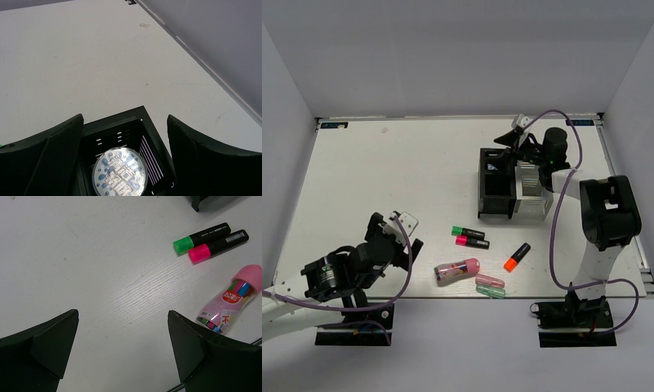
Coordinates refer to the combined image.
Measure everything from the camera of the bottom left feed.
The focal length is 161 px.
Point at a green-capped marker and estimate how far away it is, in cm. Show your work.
Position in the image: (201, 238)
Endpoints: (174, 249), (229, 227)
Apparent size = sqrt((229 - 174)**2 + (249 - 227)**2) = 59 px
Physical size ~ 10.7 cm
Distance from the camera = focal length * physical size / apparent size = 161 * 10.7 / 59 = 29.2 cm
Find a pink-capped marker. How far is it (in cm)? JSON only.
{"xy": [218, 246], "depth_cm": 29.0}
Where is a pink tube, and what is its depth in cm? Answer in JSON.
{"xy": [231, 300], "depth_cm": 24.1}
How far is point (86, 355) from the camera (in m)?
0.321
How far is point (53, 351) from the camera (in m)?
0.103
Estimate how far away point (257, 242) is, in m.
0.289
